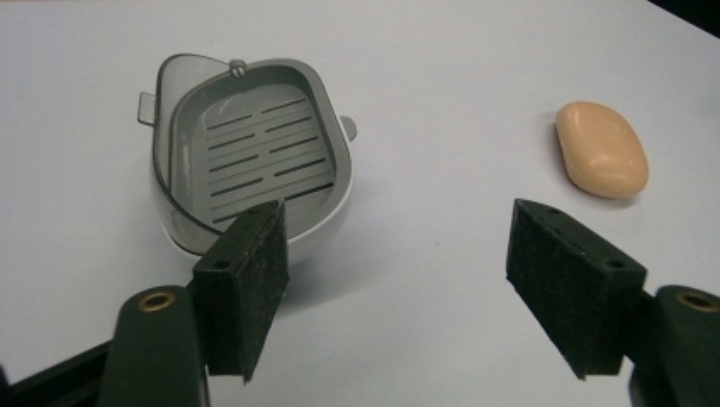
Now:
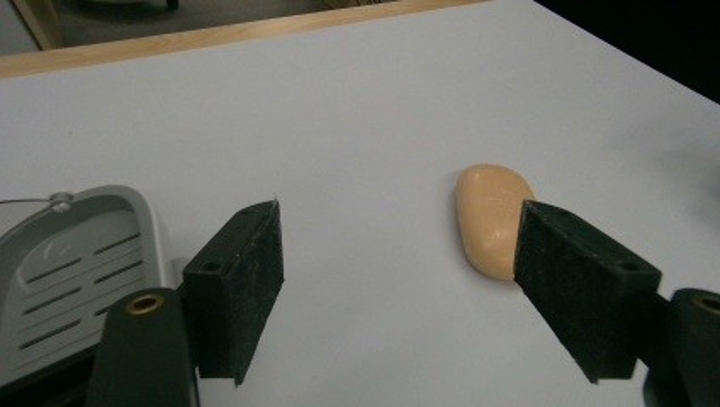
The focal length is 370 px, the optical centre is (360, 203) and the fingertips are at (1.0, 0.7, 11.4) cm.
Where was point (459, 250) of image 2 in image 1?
[560, 170]
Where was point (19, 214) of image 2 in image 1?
[206, 72]
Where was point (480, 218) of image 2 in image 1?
[584, 140]
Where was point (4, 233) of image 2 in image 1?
[192, 87]
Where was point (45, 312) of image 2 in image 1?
[225, 149]
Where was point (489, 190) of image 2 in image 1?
[591, 120]
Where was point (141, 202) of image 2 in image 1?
[314, 75]
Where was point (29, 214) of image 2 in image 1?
[214, 74]
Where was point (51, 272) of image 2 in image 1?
[226, 123]
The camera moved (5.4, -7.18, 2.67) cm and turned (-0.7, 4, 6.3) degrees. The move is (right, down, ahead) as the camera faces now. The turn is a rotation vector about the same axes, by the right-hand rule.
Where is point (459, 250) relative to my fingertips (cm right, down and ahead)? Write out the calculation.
In image 1: (560, 170)
Lens distortion: small
With the camera's turn undone = (560, 170) rotated by (0.7, -4, -6.3) degrees = (523, 147)
Disparity in y = 147 − 250 = -103 px
Pixels from centre = 147 − 203 = -56 px
Depth = (focal length × move down − pixels from centre × move ahead) / disparity = (370 × (-7.18) − (-56) × 2.67) / (-103) = (-2656.6 − (-149.52)) / (-103) = -2507.08 / (-103) = 24.3 cm
Right of the camera = (x − centre x) × depth / focal length = (459 − 360) × 24.3 / 370 = 6.5 cm
Down from the camera = (y − centre y) × depth / focal length = (250 − 203) × 24.3 / 370 = 3.1 cm
From the fingertips = (right, down, depth) − fingertips = (6.5, 3.1, 24.3) − (1.0, 0.7, 11.4) = (5.5, 2.4, 12.9) cm
If I closed now, would that point be between the fingertips? no
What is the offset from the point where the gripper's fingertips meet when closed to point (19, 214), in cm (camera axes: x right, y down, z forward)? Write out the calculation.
In image 1: (206, 72)
Lens distortion: small
With the camera's turn undone = (206, 72) rotated by (0.7, -4, -6.3) degrees = (160, 82)
Disparity in x = 160 − 19 = 141 px
Pixels from centre = 160 − 360 = -200 px
Depth = (focal length × move right − pixels from centre × move ahead) / disparity = (370 × 5.4 − (-200) × 2.67) / 141 = (1998 − (-534)) / 141 = 2532 / 141 = 18.0 cm
Right of the camera ≈ -16.8 cm
Down from the camera ≈ 0.5 cm
From the fingertips = (right, down, depth) − fingertips = (-16.8, 0.5, 18.0) − (1.0, 0.7, 11.4) = (-17.8, -0.2, 6.6) cm
If I closed now, would that point be between the fingertips? no
